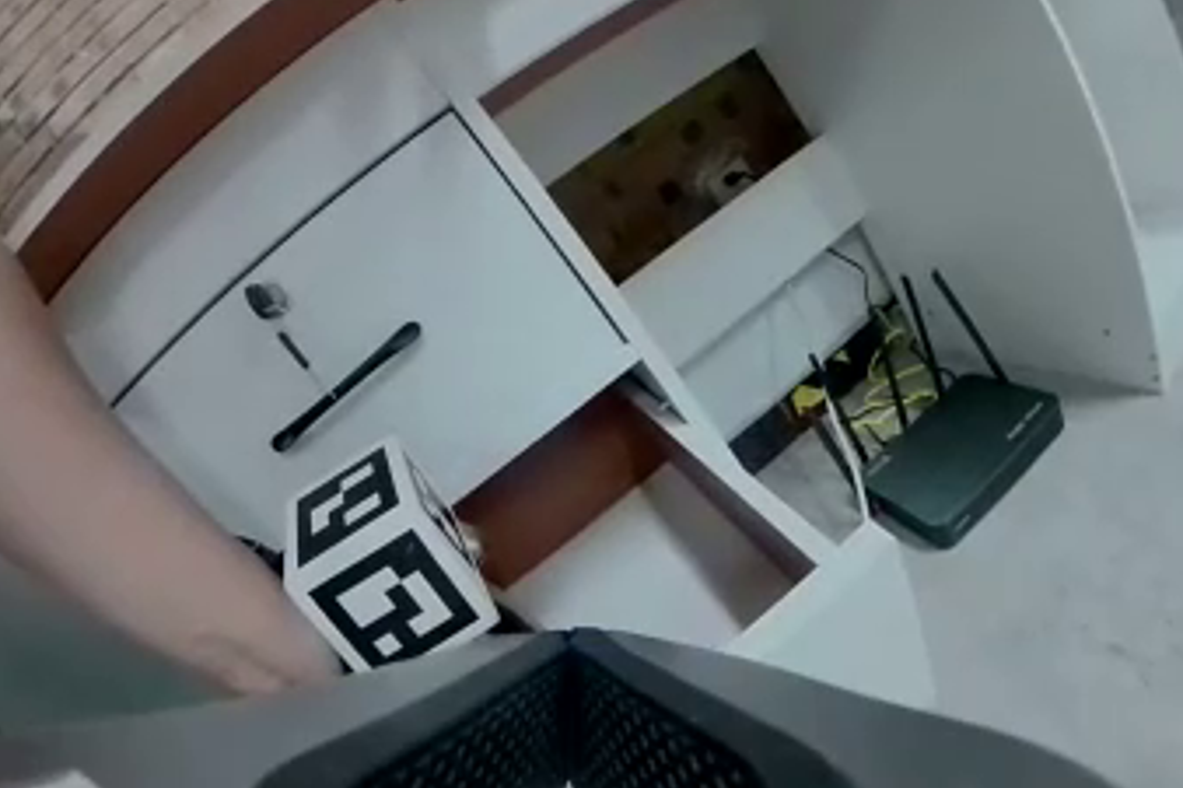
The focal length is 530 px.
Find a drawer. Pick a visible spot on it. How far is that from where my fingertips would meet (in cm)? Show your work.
Where the fingertips would meet: pixel (549, 631), depth ~ 10.7 cm
Drawer: pixel (432, 239), depth ~ 29.0 cm
Forward = object depth - fingertip depth = 29.0 - 10.7 = 18.3 cm
Right of the fingertips ~ -7.8 cm
Down from the fingertips ~ -13.2 cm
Distance = sqrt(forward**2 + right**2 + down**2) = sqrt(18.3**2 + (-7.8)**2 + (-13.2)**2) = 23.9 cm
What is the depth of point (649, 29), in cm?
72.2
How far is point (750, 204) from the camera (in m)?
0.74
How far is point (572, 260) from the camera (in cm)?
30.6
